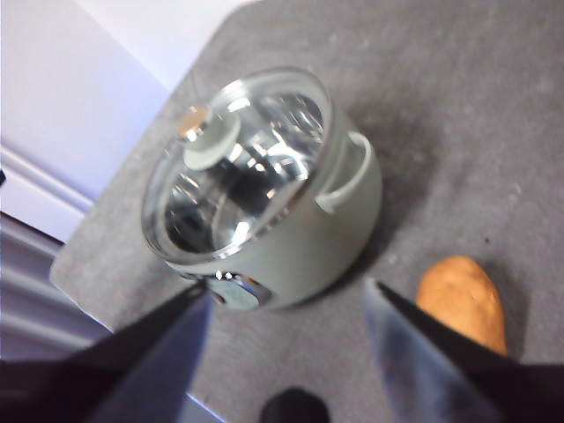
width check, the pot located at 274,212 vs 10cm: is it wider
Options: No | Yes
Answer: Yes
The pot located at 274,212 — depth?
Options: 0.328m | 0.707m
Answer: 0.328m
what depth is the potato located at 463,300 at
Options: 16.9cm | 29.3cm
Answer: 29.3cm
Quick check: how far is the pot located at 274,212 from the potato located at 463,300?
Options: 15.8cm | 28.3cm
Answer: 15.8cm
